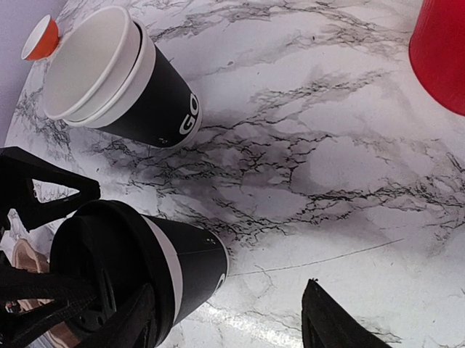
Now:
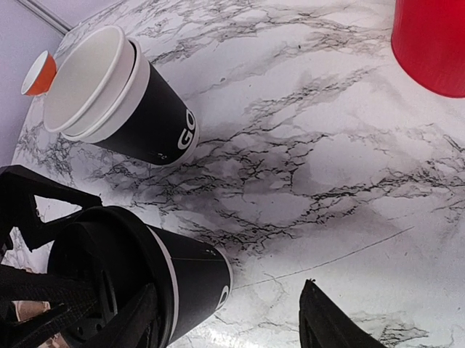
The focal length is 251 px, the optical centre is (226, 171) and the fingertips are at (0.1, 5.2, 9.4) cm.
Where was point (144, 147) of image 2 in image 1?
[146, 131]
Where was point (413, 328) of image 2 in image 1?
[388, 334]
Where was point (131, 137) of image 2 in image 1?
[133, 121]
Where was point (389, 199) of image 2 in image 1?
[383, 208]
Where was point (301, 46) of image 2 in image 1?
[315, 38]
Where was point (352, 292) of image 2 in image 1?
[336, 292]
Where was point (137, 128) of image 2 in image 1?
[140, 113]
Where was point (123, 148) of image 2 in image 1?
[124, 130]
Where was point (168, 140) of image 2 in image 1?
[170, 125]
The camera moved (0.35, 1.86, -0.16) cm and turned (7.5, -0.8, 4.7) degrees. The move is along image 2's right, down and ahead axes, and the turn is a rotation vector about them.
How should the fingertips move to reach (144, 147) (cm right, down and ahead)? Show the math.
Same point in image 1: (146, 131)
Lens distortion: small
Without the rotation = (146, 131) rotated by (-7.5, 0.8, -4.7) degrees = (149, 171)
Shift in y = 171 − 147 = 24 px
Pixels from centre = 171 − 171 = 0 px
Depth = (focal length × move down − pixels from centre × move ahead) / shift = (251 × 1.86 − 0 × (-0.16)) / 24 = (466.86 − 0) / 24 = 466.86 / 24 = 19.5 cm
Right of the camera ≈ -6.6 cm
Down from the camera ≈ -2.0 cm
From the fingertips = (right, down, depth) − fingertips = (-6.6, -2.0, 19.5) − (0.1, 5.2, 9.4) = (-6.7, -7.2, 10.1) cm
Is that point where the fingertips would close? no
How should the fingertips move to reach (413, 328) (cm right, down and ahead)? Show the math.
Same point in image 1: (388, 334)
Lens distortion: noticeable, but triangulation still works here
Without the rotation = (388, 334) rotated by (-7.5, 0.8, -4.7) degrees = (425, 371)
Shift in y = 371 − 328 = 43 px
Pixels from centre = 371 − 171 = 200 px
Depth = (focal length × move down − pixels from centre × move ahead) / shift = (251 × 1.86 − 200 × (-0.16)) / 43 = (466.86 − (-32)) / 43 = 498.86 / 43 = 11.6 cm
Right of the camera ≈ 13.1 cm
Down from the camera ≈ 11.0 cm
From the fingertips = (right, down, depth) − fingertips = (13.1, 11.0, 11.6) − (0.1, 5.2, 9.4) = (13.0, 5.8, 2.2) cm
Is that point where the fingertips would close? no
